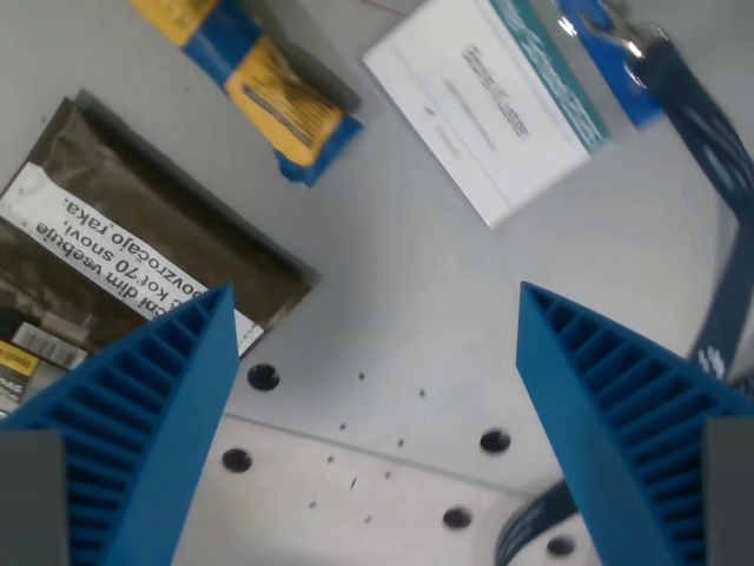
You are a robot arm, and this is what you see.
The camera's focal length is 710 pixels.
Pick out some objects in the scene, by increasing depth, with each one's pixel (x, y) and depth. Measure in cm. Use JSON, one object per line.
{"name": "yellow blue snack bar", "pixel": [306, 131], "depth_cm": 31.2}
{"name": "white card", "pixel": [481, 86], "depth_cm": 33.3}
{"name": "dark blue lanyard", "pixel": [700, 123], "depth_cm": 33.6}
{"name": "brown tobacco pouch", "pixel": [101, 235], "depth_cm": 35.7}

